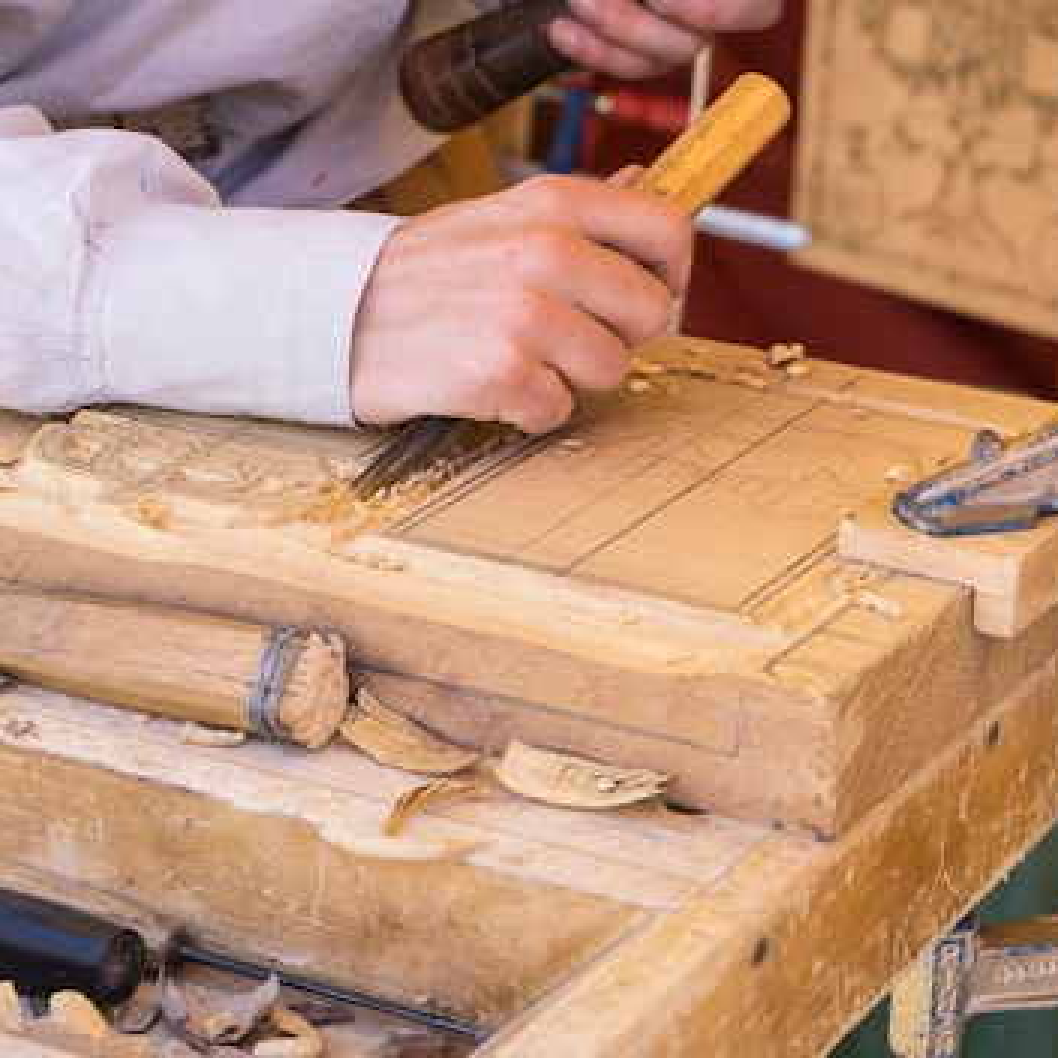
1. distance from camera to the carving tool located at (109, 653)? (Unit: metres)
1.262 m
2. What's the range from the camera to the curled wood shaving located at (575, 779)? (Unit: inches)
47.8 in
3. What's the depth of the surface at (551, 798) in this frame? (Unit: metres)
1.212 m
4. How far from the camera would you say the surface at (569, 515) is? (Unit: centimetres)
131.7 cm
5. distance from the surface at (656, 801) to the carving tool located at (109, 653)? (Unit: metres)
0.183 m
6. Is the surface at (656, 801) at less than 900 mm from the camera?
no
